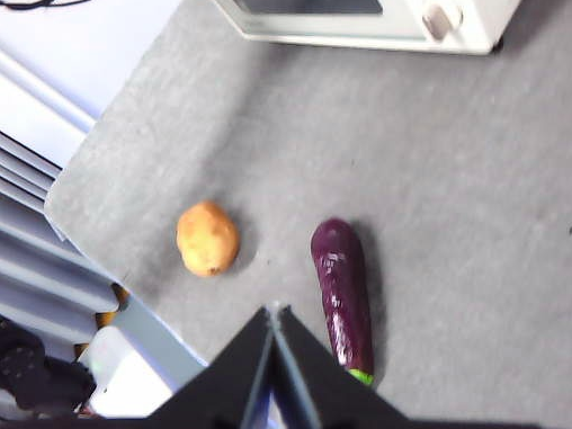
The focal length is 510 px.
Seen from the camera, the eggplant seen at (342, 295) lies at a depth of 42.3 centimetres.
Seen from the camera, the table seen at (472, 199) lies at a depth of 43.3 centimetres.
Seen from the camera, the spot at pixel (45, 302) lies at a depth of 167.7 centimetres.
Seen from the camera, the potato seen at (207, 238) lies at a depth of 52.1 centimetres.
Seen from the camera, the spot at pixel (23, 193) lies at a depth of 150.7 centimetres.
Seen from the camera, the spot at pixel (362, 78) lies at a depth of 57.2 centimetres.
